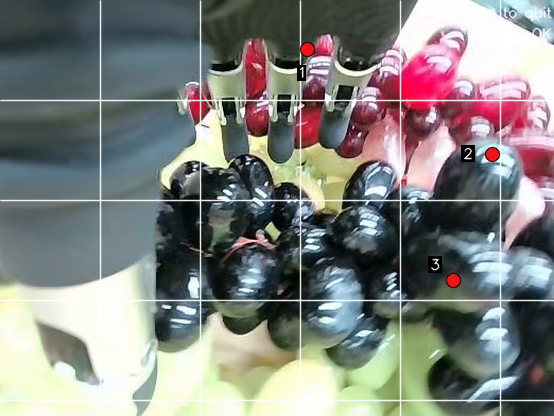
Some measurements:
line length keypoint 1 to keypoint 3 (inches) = 3.1
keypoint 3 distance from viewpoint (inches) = 3.7
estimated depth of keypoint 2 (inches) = 3.7
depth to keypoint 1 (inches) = 4.3
